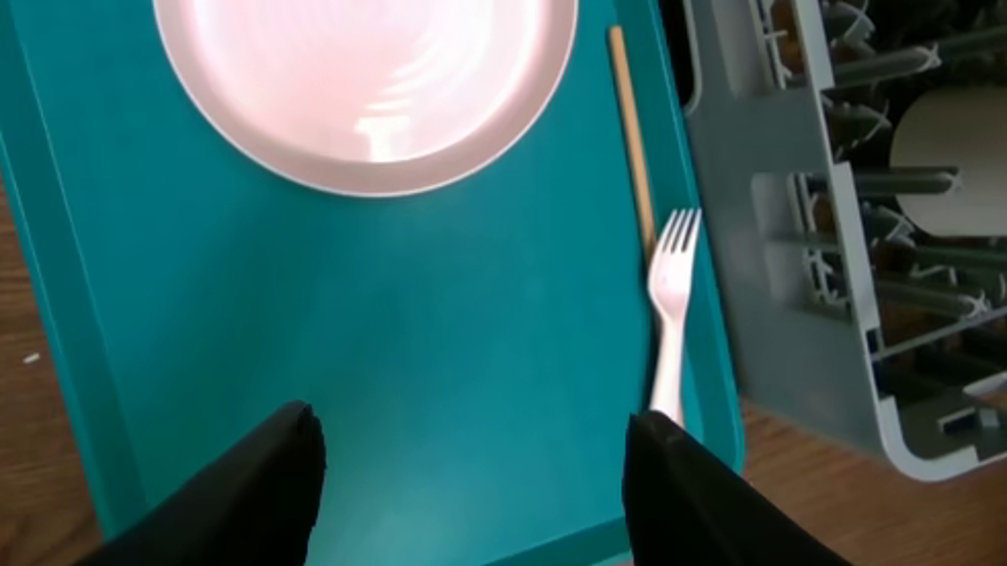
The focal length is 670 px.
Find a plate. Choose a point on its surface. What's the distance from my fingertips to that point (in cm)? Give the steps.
Where the fingertips would meet: at (468, 436), depth ≈ 9.5 cm
Plate: at (364, 5), depth ≈ 30.9 cm
Forward = object depth - fingertip depth = 30.9 - 9.5 = 21.4 cm
Right of the fingertips ≈ -5.1 cm
Down from the fingertips ≈ -12.4 cm
Total distance = √(forward² + right² + down²) = √(21.4² + (-5.1)² + (-12.4)²) = 25.3 cm
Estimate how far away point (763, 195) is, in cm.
29.4
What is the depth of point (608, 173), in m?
0.338
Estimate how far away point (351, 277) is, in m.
0.316
